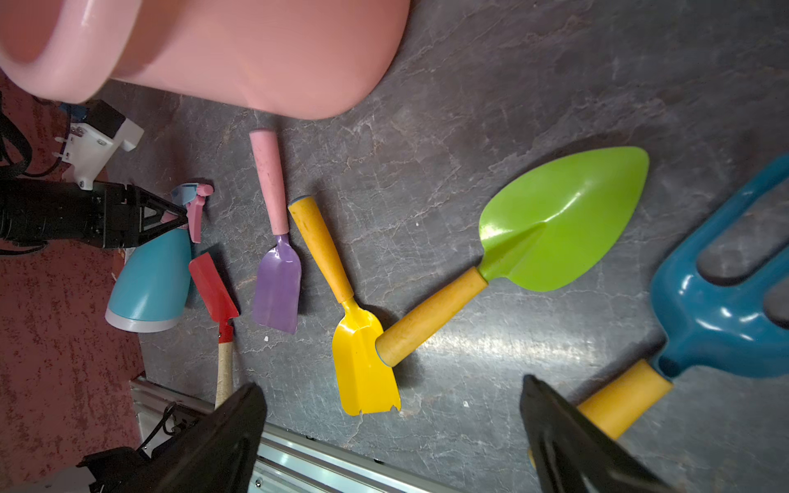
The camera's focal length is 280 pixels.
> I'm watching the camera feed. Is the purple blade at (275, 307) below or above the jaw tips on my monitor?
above
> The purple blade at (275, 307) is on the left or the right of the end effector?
left
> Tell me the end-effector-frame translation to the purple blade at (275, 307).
13.4 cm left, 11.9 cm down and 19.1 cm forward
